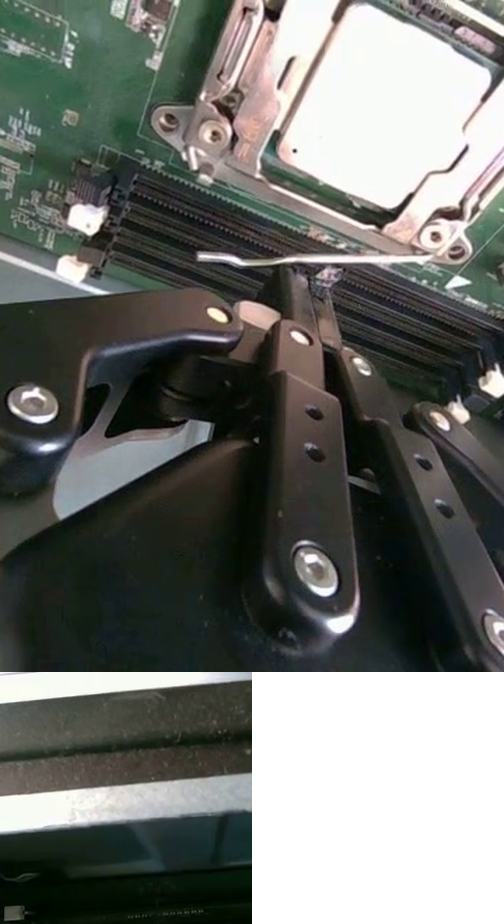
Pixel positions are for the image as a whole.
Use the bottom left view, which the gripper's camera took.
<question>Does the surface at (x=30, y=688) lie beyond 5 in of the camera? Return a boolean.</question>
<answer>True</answer>
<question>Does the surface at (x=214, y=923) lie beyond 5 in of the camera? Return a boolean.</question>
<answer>True</answer>
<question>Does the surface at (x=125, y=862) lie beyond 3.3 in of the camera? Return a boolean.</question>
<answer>True</answer>
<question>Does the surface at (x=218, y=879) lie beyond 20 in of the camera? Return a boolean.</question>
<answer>False</answer>
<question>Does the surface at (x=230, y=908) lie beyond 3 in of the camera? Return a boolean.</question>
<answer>True</answer>
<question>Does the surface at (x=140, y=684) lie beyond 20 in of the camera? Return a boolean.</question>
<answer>False</answer>
